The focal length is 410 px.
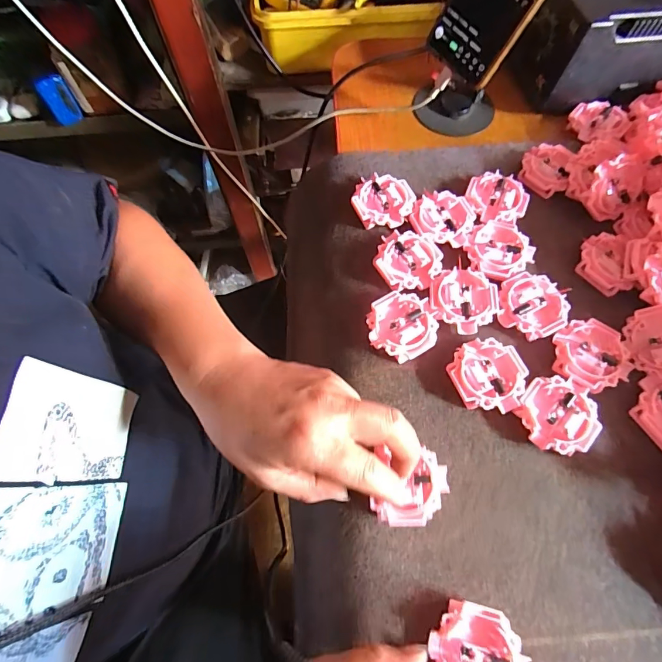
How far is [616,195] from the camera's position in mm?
349

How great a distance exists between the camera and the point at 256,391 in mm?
250

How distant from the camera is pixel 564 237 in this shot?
0.363 metres

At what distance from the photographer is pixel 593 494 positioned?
280 mm

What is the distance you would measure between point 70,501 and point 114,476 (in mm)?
46

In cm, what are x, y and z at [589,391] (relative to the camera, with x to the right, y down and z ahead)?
(18.6, 4.3, 29.6)

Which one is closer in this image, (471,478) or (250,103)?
(471,478)

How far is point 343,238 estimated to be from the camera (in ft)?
1.194

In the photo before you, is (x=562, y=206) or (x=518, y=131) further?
(x=518, y=131)

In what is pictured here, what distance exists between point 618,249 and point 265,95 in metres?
0.642

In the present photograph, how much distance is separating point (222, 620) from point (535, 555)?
34.5cm

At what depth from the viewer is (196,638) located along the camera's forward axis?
1.385 feet

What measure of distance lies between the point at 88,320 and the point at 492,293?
11.79 inches

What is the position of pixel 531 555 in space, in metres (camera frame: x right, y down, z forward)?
(0.130, 0.146, 0.268)

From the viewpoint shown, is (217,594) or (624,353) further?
(217,594)

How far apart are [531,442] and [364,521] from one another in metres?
0.130

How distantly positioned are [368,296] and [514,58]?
35.7 centimetres

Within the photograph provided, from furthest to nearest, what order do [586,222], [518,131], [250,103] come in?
[250,103] > [518,131] > [586,222]

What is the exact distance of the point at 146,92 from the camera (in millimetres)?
677

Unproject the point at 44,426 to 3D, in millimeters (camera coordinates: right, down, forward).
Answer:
(-162, 54, 231)

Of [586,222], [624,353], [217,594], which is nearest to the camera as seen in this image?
[624,353]

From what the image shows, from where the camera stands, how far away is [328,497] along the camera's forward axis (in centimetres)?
26.7

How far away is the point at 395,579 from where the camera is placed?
0.860 ft
